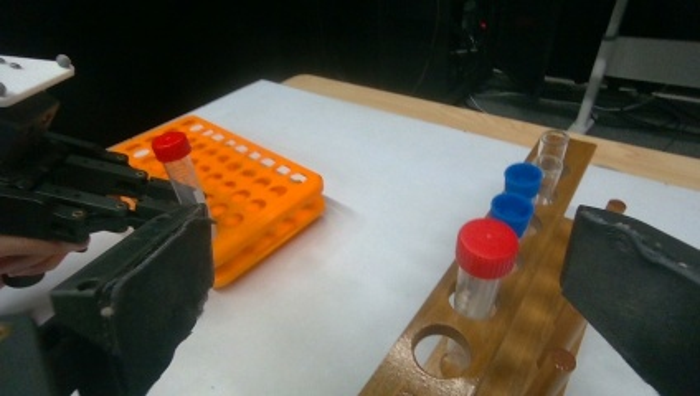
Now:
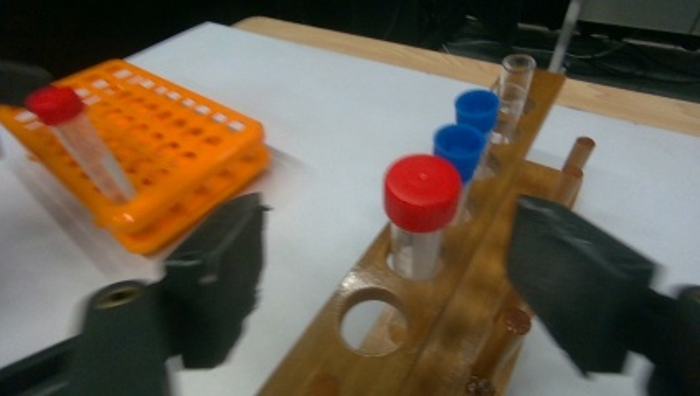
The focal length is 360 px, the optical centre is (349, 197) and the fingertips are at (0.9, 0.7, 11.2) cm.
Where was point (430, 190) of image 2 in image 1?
[494, 247]
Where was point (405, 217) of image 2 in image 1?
[474, 267]
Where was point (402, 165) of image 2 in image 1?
[471, 227]
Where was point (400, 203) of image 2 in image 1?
[472, 256]
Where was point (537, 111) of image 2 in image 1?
[572, 175]
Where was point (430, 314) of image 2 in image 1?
[489, 348]
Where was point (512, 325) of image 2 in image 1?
[559, 363]
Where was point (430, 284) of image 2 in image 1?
[487, 323]
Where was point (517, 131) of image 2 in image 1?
[555, 193]
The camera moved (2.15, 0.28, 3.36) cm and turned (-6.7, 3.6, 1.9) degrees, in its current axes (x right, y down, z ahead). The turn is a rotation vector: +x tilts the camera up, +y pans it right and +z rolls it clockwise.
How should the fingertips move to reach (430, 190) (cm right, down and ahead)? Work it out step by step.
Match in image 1: (494, 247)
Lens distortion: small
Without the rotation = (494, 247) rotated by (6.7, -3.6, -1.9) degrees = (468, 200)
Parallax in x = 468 - 430 = 38 px
Pixels from centre = 468 - 349 = 119 px
Depth = (focal length × move right - pixels from centre × move ahead) / parallax = (360 × 2.15 - 119 × 3.36) / 38 = (774 - 399.84) / 38 = 374.16 / 38 = 9.8 cm
Right of the camera = (x - centre x) × depth / focal length = (430 - 349) × 9.8 / 360 = 2.2 cm
Down from the camera = (y - centre y) × depth / focal length = (190 - 197) × 9.8 / 360 = -0.2 cm
Offset = (right, down, depth) - fingertips = (2.2, -0.2, 9.8) - (0.9, 0.7, 11.2) = (1.3, -0.9, -1.4) cm
Between the fingers? maybe
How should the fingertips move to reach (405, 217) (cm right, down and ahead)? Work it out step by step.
Match in image 1: (474, 267)
Lens distortion: small
Without the rotation = (474, 267) rotated by (6.7, -3.6, -1.9) degrees = (449, 220)
Parallax in x = 449 - 405 = 44 px
Pixels from centre = 449 - 349 = 100 px
Depth = (focal length × move right - pixels from centre × move ahead) / parallax = (360 × 2.15 - 100 × 3.36) / 44 = (774 - 336) / 44 = 438 / 44 = 10.0 cm
Right of the camera = (x - centre x) × depth / focal length = (405 - 349) × 10.0 / 360 = 1.6 cm
Down from the camera = (y - centre y) × depth / focal length = (217 - 197) × 10.0 / 360 = 0.6 cm
Offset = (right, down, depth) - fingertips = (1.6, 0.6, 10.0) - (0.9, 0.7, 11.2) = (0.7, -0.1, -1.2) cm
Between the fingers? yes
